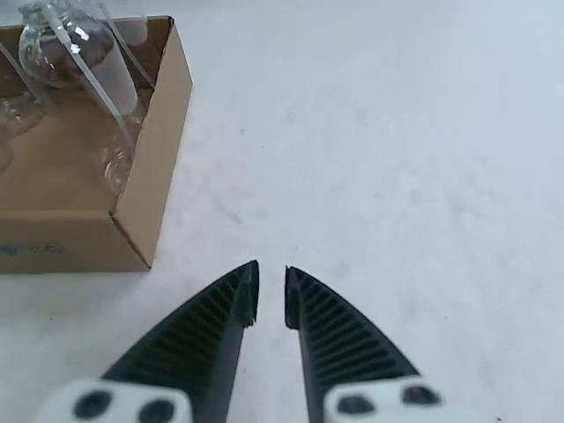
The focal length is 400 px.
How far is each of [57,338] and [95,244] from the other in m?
0.06

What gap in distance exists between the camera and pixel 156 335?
95mm

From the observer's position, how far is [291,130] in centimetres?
26.9

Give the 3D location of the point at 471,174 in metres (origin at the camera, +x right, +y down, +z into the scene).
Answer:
(0.110, -0.022, 0.240)

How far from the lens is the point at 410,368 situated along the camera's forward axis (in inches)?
3.40

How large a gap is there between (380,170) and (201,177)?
0.11 m

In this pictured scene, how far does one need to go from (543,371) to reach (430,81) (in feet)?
0.65

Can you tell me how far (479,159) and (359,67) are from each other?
0.375ft

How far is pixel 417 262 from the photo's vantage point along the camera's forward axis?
0.687ft

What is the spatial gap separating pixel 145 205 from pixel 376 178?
0.13 metres

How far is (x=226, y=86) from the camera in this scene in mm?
297

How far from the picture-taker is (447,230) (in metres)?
0.22

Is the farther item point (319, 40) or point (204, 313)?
point (319, 40)

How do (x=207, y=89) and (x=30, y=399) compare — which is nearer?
(x=30, y=399)

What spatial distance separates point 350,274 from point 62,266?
0.494 feet

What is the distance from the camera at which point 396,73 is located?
0.29m

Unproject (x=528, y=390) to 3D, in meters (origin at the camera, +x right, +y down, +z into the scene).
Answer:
(0.104, 0.078, 0.172)

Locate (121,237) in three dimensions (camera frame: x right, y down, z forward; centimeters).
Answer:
(-7.7, 1.2, 18.3)

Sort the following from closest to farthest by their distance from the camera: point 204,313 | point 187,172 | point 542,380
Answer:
point 204,313 → point 542,380 → point 187,172

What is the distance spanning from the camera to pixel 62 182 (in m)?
0.26

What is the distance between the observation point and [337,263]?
211 mm

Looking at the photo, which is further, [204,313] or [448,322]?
[448,322]

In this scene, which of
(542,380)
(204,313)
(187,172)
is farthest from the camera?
(187,172)
